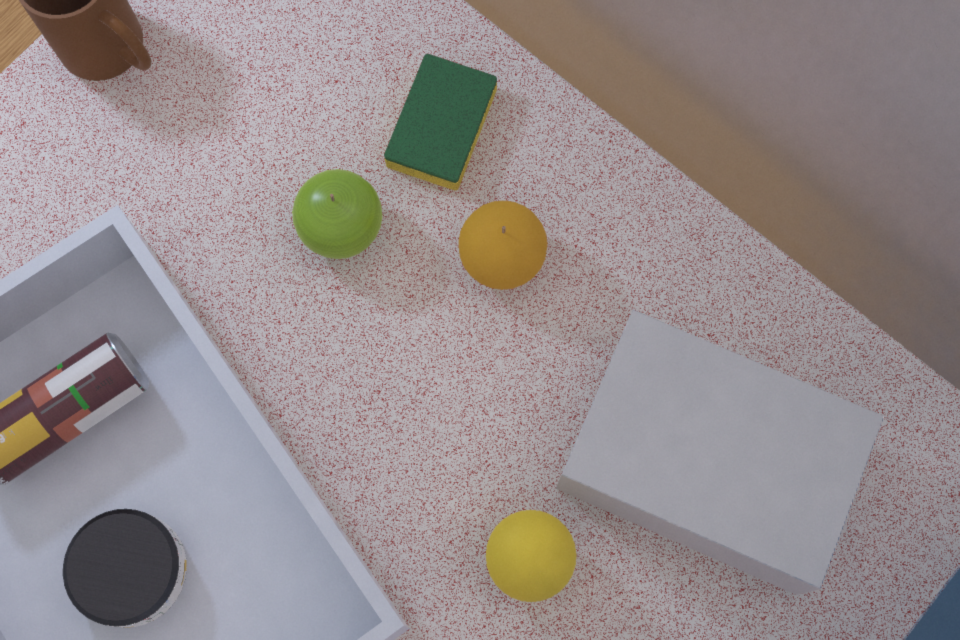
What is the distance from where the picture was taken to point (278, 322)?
3.396 ft

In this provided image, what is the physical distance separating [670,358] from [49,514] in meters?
0.485

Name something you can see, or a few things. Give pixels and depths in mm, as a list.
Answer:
- ball (531, 555): 922 mm
- can (124, 568): 948 mm

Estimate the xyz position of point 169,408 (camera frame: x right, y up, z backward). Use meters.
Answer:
(-0.242, -0.069, -1.014)

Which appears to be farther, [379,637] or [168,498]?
[168,498]

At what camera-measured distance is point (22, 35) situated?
202.6cm

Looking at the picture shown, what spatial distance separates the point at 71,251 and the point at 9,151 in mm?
156

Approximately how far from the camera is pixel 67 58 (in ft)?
3.461

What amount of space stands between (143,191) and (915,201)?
603 millimetres

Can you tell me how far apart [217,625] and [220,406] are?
0.546 ft

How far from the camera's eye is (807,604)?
0.979m

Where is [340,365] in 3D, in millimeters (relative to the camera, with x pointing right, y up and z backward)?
(-110, -36, -1026)

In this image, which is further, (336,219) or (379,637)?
(336,219)

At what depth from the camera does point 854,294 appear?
113.4 centimetres

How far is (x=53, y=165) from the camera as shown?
3.509ft

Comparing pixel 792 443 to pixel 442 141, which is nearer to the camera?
pixel 792 443

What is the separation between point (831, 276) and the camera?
113.8 cm

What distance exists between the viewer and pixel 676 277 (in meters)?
1.045
